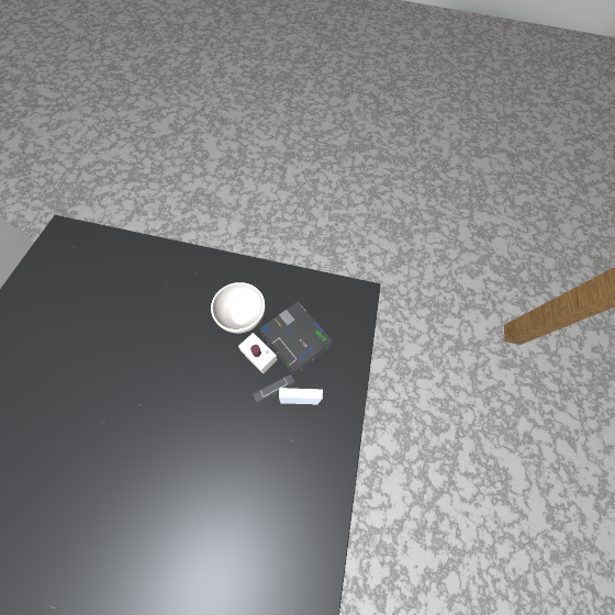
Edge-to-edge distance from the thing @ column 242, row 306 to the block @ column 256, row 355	9 mm
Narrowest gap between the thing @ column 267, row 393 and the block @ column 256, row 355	34 mm
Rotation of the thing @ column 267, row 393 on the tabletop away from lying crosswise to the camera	28°
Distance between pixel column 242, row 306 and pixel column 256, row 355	146 mm
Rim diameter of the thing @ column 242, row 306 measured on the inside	105 mm
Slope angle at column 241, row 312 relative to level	1°
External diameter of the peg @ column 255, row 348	18 mm
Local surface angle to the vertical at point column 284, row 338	90°
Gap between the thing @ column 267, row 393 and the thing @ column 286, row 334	7 mm
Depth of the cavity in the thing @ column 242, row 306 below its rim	51 mm
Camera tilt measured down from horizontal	66°
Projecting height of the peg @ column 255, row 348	31 mm
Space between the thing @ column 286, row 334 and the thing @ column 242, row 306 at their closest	13 mm
